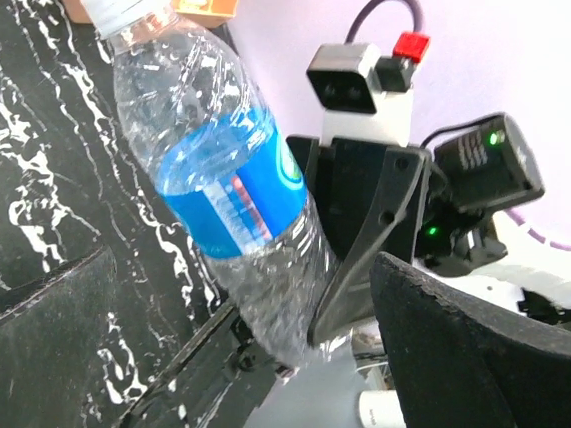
Looking at the image, the blue label is positioned relative to the bottle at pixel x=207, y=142 in this vertical direction: down.
The sideways direction that takes the gripper toward the bottle is left.
